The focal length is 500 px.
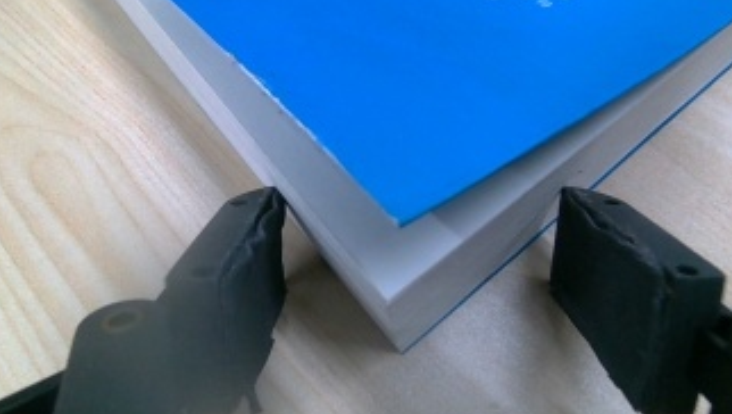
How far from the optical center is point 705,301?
0.063 metres

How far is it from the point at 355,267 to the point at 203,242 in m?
0.027

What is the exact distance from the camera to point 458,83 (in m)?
0.088

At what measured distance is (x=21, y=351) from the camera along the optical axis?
10.5 cm

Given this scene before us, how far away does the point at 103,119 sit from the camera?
130mm

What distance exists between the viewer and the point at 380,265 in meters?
0.085

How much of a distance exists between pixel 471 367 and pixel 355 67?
0.210 ft

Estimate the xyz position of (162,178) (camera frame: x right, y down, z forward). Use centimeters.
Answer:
(-5.0, -0.7, 12.2)

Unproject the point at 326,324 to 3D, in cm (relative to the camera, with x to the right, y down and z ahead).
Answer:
(-0.8, 2.5, 10.6)

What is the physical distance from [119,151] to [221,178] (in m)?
0.028

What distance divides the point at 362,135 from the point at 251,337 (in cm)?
3.6

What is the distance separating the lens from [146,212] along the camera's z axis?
11.8cm

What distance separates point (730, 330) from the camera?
0.063m

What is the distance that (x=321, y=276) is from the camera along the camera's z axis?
0.110 m

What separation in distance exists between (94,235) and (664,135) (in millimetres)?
142

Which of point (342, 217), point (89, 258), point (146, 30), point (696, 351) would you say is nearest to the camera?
point (696, 351)

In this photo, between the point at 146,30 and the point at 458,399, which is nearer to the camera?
the point at 458,399

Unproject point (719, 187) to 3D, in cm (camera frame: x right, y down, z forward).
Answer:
(8.6, -0.5, 11.7)

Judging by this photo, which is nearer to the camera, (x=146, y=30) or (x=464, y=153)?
(x=464, y=153)

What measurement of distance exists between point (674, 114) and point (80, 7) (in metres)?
0.171

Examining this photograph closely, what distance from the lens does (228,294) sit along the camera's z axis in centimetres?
6.8

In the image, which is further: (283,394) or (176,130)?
(176,130)

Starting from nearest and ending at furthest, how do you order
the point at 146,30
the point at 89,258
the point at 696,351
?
1. the point at 696,351
2. the point at 89,258
3. the point at 146,30
